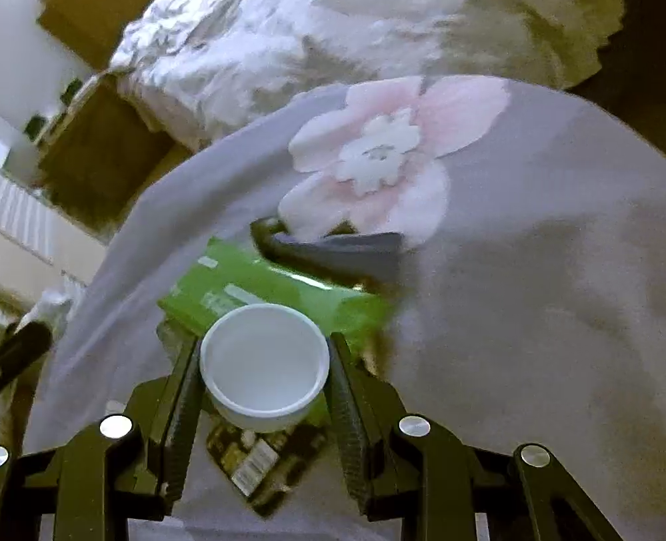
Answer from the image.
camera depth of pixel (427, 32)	394 millimeters.
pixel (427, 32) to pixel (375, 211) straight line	289 millimeters.
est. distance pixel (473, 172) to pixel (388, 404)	150 millimeters.
